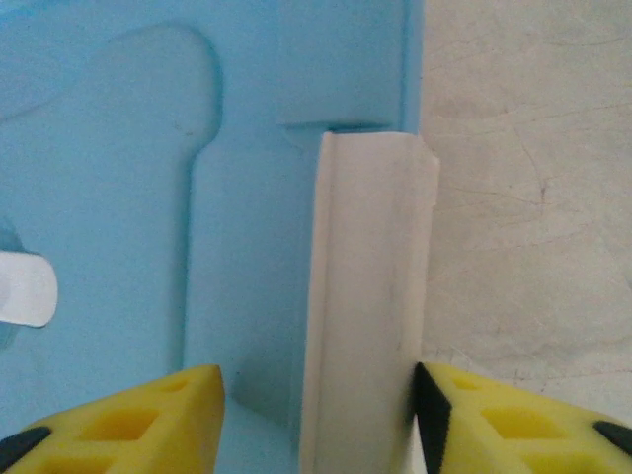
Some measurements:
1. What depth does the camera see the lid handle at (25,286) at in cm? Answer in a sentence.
The camera is 14.2 centimeters from the lid handle at (25,286).
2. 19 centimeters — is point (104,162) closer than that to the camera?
yes
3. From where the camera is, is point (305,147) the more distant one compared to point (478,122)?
no
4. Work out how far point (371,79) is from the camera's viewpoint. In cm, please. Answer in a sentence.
I'd estimate 8.5 centimeters.
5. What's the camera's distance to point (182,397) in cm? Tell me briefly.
Approximately 7.3 centimeters.
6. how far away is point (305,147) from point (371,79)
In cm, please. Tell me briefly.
Approximately 2.1 centimeters.
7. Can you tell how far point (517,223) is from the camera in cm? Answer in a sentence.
That's 22.3 centimeters.
